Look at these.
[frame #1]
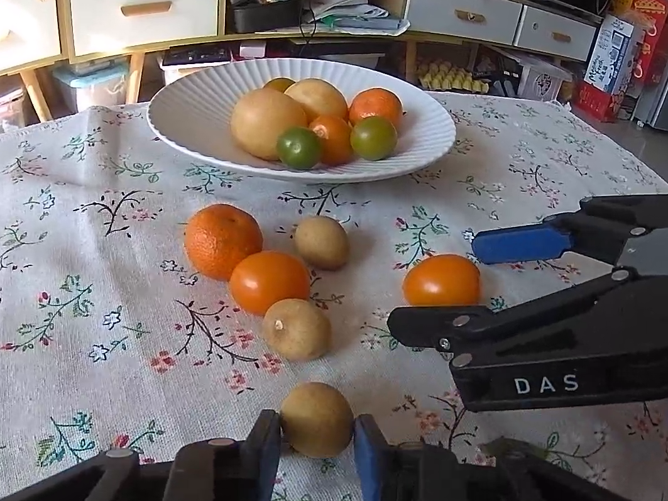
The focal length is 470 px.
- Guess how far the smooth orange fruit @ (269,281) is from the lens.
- The camera is 19.8 cm from the smooth orange fruit @ (269,281).
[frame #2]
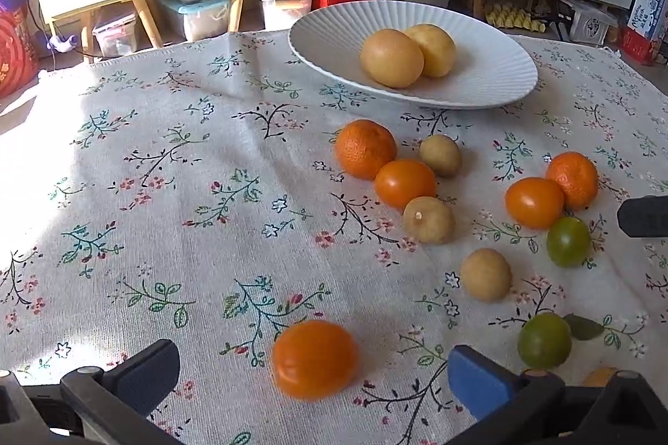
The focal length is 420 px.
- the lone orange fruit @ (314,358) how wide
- I'd put it at 3.5 cm.
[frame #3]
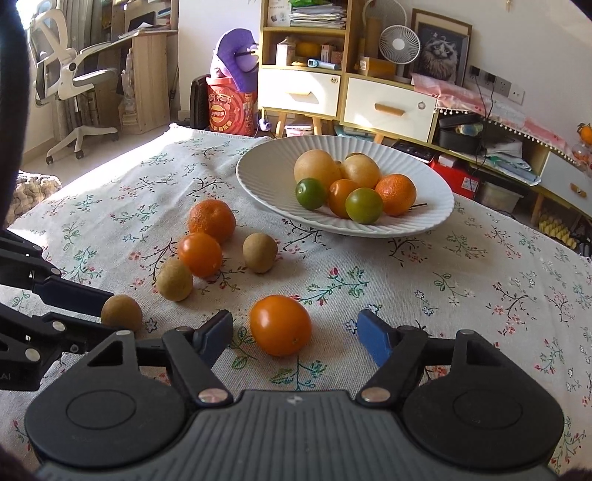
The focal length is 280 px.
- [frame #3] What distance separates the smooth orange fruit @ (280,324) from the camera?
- I'd estimate 13.4 cm.
